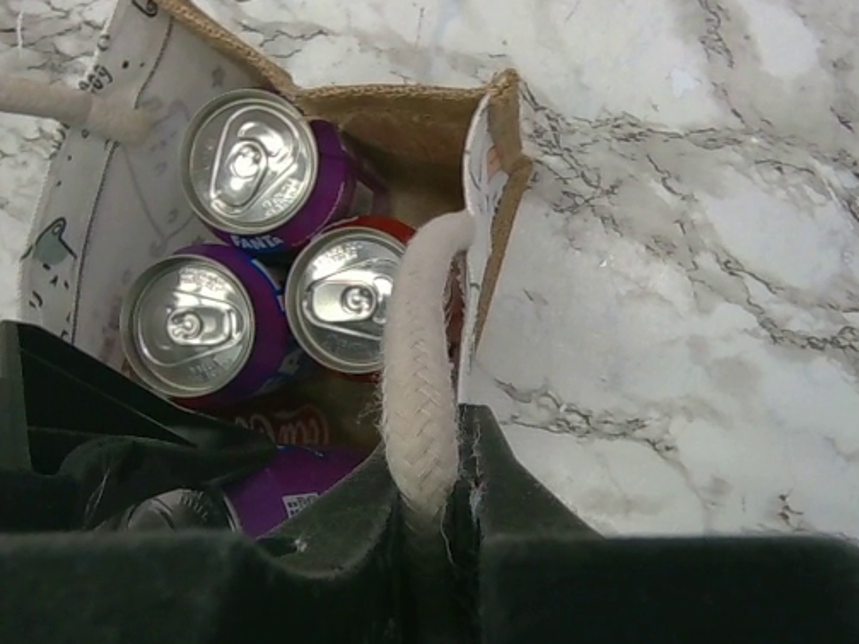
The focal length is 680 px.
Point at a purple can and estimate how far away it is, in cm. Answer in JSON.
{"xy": [272, 175], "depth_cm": 24.9}
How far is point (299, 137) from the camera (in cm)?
24.7
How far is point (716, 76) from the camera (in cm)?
34.7
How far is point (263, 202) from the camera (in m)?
0.251
